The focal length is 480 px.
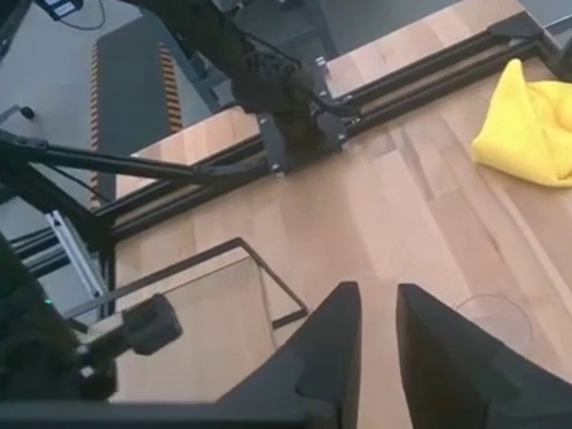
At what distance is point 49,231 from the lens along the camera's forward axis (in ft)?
2.510

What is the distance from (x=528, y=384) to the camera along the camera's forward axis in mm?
60

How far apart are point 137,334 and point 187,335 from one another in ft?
0.502

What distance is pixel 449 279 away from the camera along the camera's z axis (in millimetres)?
545

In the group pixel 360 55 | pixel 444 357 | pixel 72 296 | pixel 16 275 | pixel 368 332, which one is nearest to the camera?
pixel 444 357

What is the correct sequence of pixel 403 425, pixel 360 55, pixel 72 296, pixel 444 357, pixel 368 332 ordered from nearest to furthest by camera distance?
pixel 444 357, pixel 403 425, pixel 368 332, pixel 72 296, pixel 360 55

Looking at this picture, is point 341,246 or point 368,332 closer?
point 368,332

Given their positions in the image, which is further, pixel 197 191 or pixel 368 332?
pixel 197 191

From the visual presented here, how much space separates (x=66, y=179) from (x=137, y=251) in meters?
0.155

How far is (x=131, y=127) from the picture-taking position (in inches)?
102.81

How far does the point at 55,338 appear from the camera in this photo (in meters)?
0.306

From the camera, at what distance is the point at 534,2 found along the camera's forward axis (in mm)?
2060

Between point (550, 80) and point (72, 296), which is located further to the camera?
point (72, 296)

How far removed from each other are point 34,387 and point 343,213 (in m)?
0.447

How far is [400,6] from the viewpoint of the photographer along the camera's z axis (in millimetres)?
2404

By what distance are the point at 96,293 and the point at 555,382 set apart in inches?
29.37

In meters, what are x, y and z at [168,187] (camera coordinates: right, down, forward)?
(-0.186, -0.043, 0.800)

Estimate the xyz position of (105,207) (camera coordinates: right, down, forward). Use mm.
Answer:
(-290, -10, 816)

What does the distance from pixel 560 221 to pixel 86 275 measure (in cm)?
65.1

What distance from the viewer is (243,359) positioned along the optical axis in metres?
0.431

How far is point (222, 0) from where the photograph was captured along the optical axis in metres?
2.748

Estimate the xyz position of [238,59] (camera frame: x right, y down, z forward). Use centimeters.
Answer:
(-5.4, -18.2, 58.4)

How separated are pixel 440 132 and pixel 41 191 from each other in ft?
1.810
